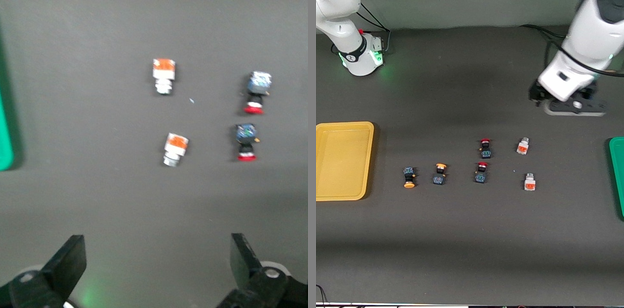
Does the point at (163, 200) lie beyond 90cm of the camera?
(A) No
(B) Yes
(A)
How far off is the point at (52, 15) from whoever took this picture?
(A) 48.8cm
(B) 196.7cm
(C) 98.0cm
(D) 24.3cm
(A)
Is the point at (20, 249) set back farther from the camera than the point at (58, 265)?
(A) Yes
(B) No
(A)
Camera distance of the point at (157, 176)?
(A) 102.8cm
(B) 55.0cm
(B)
